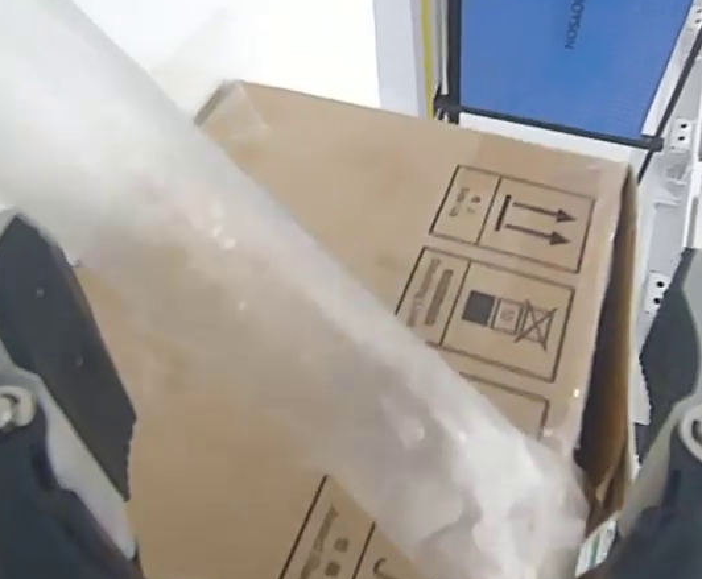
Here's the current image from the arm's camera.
nearer the camera? point [651, 83] or the box at [418, 268]
Use a full sentence. -> Weighing point [651, 83] against the box at [418, 268] for camera distance, the nearer is the box at [418, 268].
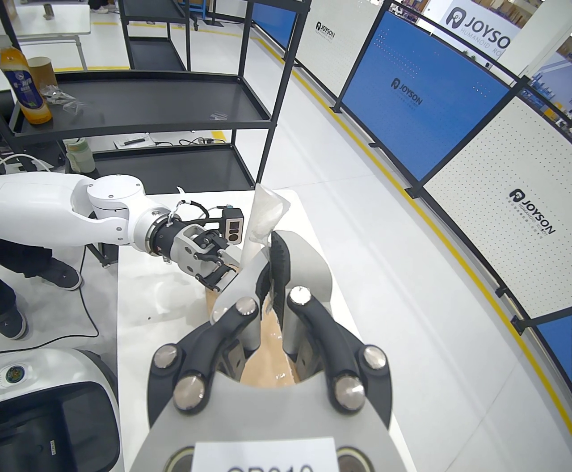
nearer the camera? point [34, 317] or point [351, 89]
Use a full sentence. -> Weighing point [34, 317] against point [351, 89] for camera distance, the nearer is point [34, 317].
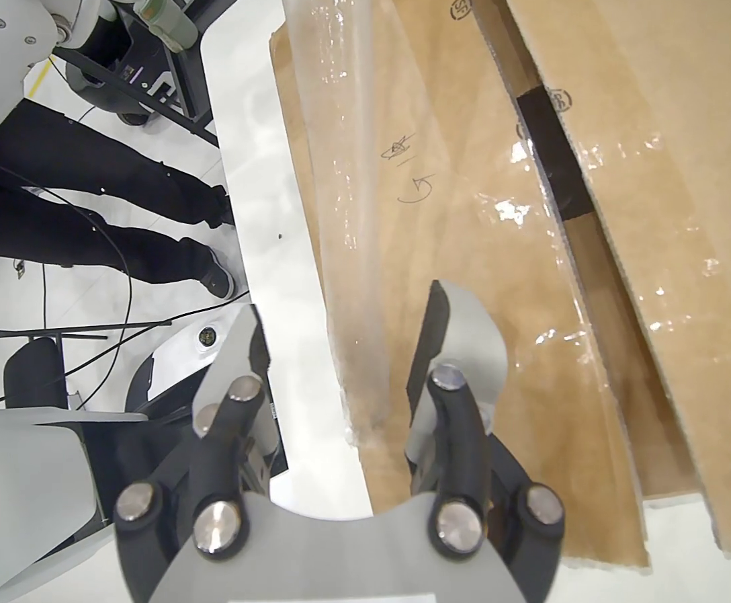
nearer the camera? point [97, 122] or point [301, 255]
Use a full sentence. -> Weighing point [97, 122] against point [301, 255] for camera distance, the nearer is point [301, 255].
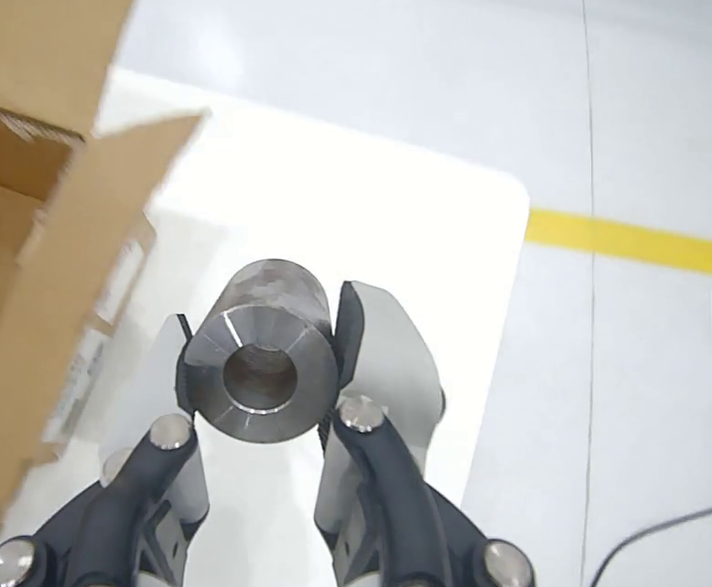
nearer the camera? point [253, 201] or point [544, 231]
Use a full sentence. -> Weighing point [253, 201] against point [544, 231] for camera distance, the nearer is point [253, 201].
